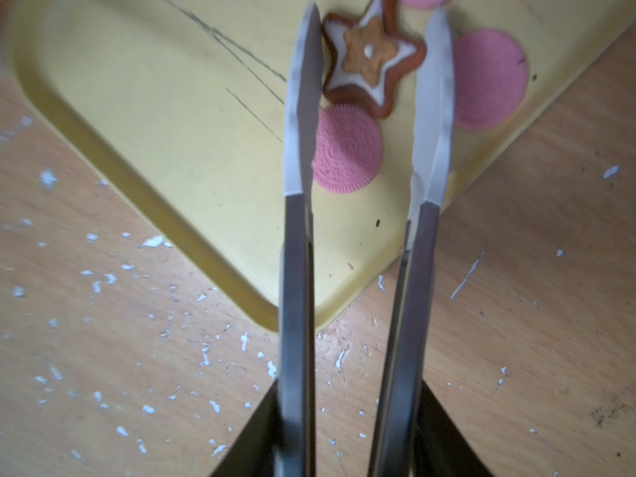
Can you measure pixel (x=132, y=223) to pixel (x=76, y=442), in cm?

16.4

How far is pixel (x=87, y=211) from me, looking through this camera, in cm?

17.6

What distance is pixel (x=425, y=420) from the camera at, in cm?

7.0

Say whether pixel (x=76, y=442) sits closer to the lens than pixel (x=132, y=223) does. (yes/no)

no

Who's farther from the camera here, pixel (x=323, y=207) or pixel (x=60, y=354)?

pixel (x=60, y=354)

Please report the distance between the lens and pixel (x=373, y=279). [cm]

15.0

